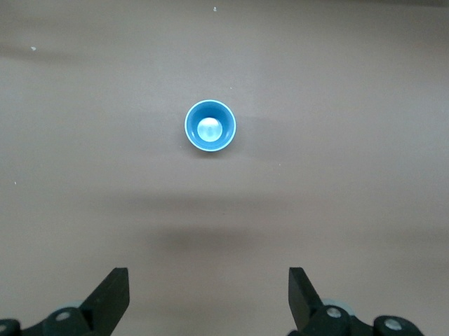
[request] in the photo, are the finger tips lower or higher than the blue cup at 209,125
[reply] Lower.
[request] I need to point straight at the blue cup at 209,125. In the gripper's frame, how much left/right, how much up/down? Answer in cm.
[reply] left 2.4; up 11.8
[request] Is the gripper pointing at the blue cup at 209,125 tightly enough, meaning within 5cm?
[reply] No.
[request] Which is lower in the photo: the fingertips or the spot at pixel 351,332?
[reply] The spot at pixel 351,332.
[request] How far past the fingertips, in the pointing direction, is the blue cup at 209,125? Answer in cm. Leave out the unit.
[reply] 37.3
